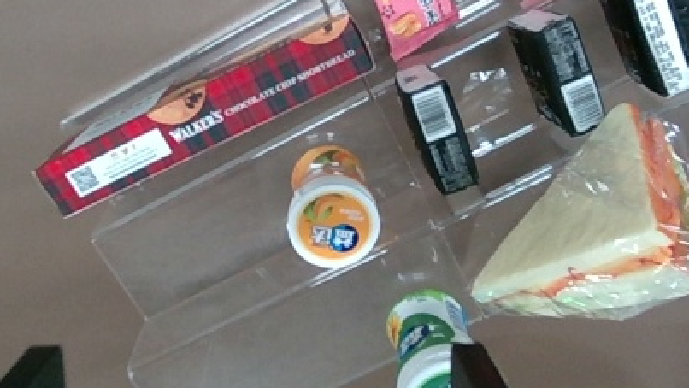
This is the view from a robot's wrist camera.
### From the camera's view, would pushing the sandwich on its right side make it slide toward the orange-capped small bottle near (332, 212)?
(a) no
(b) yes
(b)

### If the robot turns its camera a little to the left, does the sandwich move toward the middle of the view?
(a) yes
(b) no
(b)

